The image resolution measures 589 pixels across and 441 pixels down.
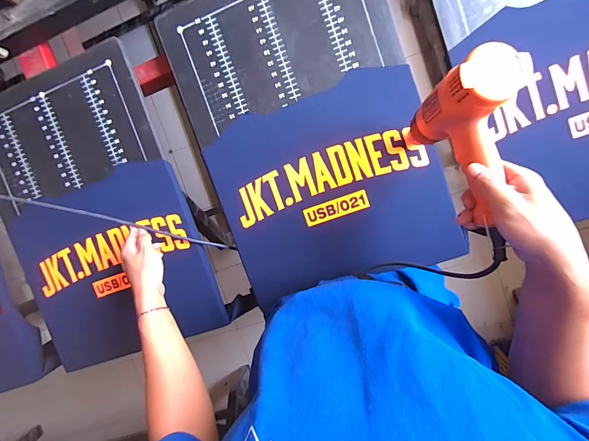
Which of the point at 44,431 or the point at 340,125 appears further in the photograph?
the point at 44,431

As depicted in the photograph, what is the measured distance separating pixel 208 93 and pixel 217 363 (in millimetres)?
1336

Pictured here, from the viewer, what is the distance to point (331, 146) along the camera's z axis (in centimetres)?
56.4

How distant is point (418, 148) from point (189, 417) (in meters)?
0.550

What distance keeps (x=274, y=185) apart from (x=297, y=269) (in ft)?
0.551

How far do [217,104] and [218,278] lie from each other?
114.7 centimetres

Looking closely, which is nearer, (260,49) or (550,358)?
(550,358)

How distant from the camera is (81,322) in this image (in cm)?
72.2

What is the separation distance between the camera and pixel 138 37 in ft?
4.796

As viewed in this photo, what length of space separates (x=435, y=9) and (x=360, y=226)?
0.386 metres

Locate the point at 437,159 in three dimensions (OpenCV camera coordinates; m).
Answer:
(0.251, -0.108, 0.551)

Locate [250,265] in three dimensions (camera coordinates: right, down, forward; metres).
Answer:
(-0.085, 0.088, 0.607)

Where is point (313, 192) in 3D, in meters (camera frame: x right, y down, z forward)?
(0.035, -0.051, 0.581)

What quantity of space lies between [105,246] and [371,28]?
26.06 inches

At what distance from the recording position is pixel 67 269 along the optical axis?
0.675 meters

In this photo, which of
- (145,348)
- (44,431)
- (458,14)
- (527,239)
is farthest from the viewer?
(44,431)

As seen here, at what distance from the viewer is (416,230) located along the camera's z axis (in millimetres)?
569

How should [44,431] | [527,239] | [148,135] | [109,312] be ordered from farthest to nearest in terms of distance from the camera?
[44,431] > [109,312] > [148,135] > [527,239]

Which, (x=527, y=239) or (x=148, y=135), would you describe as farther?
(x=148, y=135)

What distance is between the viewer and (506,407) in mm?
239

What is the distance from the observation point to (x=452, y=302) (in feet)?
1.828

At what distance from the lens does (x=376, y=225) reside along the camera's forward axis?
57.9cm

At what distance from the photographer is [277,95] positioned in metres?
0.568
